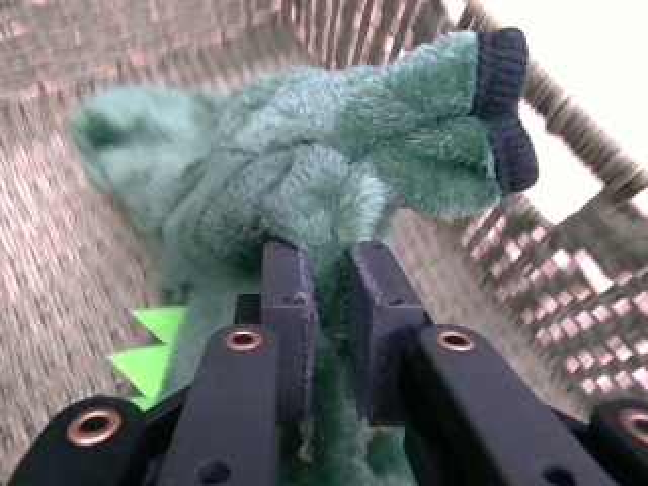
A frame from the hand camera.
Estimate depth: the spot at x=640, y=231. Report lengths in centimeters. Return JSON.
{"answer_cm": 16.2}
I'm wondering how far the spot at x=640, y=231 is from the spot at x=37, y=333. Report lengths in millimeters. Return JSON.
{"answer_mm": 262}
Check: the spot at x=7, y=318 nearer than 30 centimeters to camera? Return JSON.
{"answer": true}
